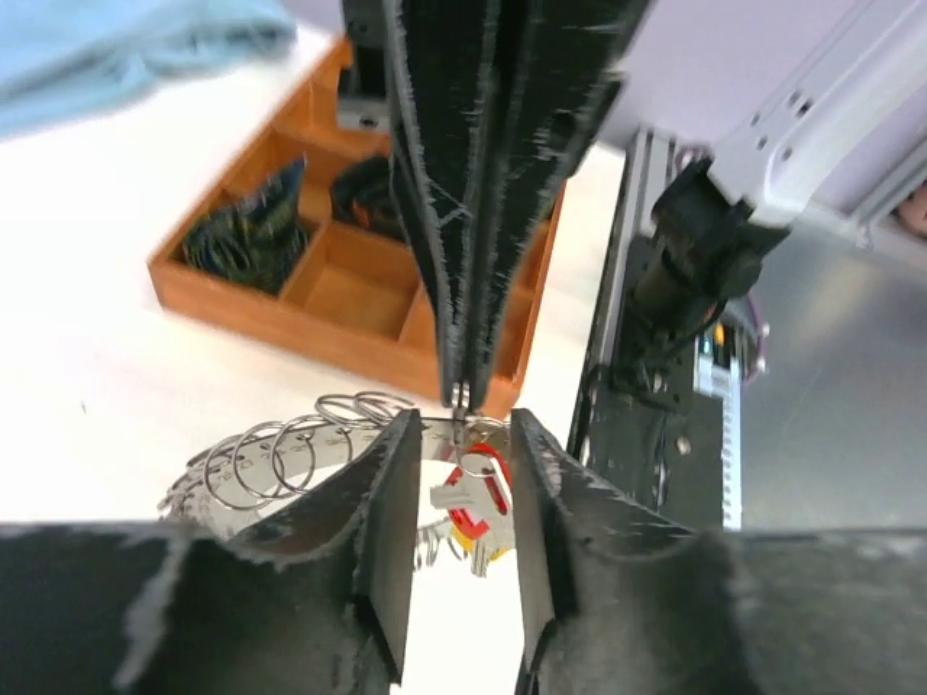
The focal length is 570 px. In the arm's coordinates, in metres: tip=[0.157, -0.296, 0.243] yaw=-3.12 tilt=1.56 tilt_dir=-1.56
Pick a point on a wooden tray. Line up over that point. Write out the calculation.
Wooden tray: at (352, 310)
Going straight down, the gripper lands at: (387, 622)
Error right in the picture ≈ -0.045 m
Error up in the picture ≈ 0.216 m
Picture right, in the arm's axes = (cos(yaw), sin(yaw)) = (cos(-3.12), sin(-3.12)) = (-1.000, -0.022)
Picture up, in the arm's axes = (-sin(yaw), cos(yaw)) = (0.022, -1.000)
Move = error right × picture right + error up × picture up = -0.045 × (-1.000, -0.022) + 0.216 × (0.022, -1.000) = (0.050, -0.215) m
Target = tip + move = (0.157, -0.296) + (0.050, -0.215) = (0.207, -0.511) m
Distance to move = √(0.050² + (-0.215)²) = 0.221 m
Already lined up (within 0.02 m)? 0.221 ≥ 0.02, so no
